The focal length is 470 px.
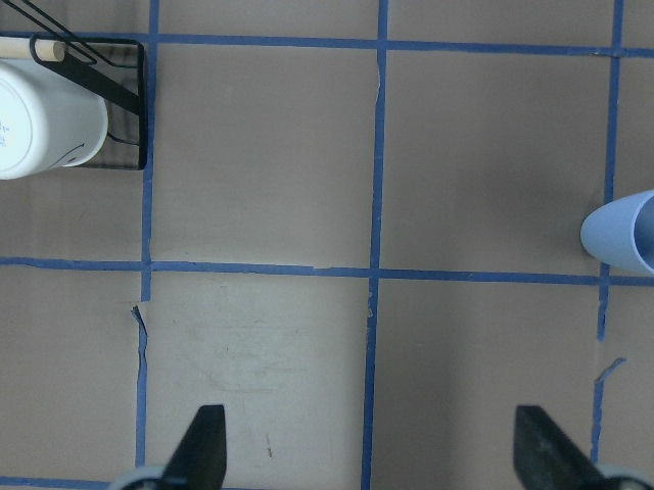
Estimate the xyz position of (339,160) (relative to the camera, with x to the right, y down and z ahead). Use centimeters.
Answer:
(1.1, -9.1, 49.9)

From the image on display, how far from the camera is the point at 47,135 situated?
1.159 feet

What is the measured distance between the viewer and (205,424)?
0.433ft

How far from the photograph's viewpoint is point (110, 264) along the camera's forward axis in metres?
0.504

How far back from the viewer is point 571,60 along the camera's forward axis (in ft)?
1.619

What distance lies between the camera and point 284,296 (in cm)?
50.2

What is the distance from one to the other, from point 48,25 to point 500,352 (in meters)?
0.589

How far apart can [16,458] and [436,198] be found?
0.531 meters

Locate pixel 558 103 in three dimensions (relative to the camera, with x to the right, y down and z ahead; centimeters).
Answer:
(23.9, -15.0, 49.4)

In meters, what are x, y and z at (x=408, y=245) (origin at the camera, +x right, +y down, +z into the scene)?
(0.083, -0.001, 0.499)

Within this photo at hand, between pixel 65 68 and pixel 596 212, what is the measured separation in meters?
0.486

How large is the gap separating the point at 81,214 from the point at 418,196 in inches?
14.08

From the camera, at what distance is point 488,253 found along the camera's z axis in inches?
19.61

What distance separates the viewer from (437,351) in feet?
1.643

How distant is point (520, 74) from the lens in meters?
0.495

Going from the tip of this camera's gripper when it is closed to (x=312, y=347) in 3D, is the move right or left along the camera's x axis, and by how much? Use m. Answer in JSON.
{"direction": "left", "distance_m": 0.031}

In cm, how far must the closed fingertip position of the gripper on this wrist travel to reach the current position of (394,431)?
37.4

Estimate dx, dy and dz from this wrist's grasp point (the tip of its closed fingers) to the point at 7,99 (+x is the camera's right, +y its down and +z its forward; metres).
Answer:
(-0.244, -0.164, 0.179)

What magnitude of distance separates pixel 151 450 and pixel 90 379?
0.331 ft

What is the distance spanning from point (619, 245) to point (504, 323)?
0.138 meters

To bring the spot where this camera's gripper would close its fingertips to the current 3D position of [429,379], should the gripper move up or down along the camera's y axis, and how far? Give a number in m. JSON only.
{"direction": "down", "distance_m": 0.083}

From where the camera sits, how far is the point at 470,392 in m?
0.501
